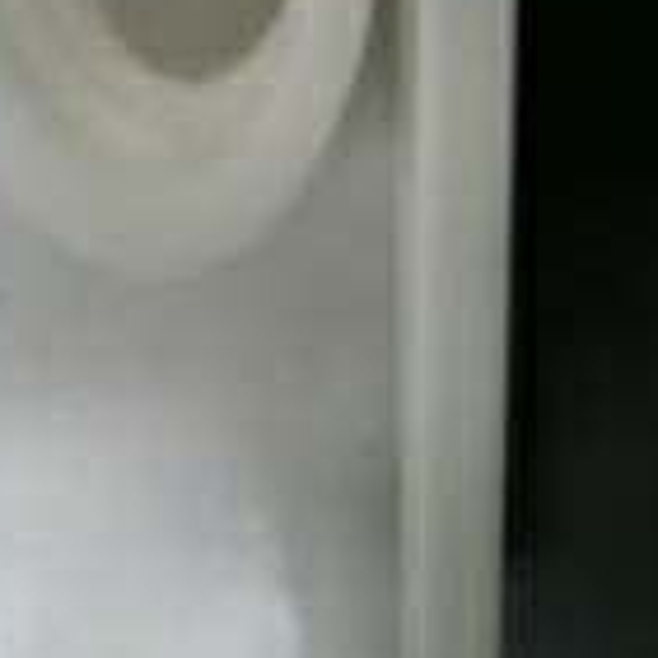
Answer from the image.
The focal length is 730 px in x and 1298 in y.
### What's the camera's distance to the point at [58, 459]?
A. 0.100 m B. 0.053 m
A.

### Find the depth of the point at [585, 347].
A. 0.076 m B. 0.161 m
A.

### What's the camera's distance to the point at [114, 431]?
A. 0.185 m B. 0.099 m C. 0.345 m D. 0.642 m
B.

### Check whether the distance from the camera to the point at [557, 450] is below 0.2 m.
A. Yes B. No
A.

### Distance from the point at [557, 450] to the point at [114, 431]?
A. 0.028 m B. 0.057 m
B.

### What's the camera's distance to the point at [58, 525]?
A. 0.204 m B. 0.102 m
B.

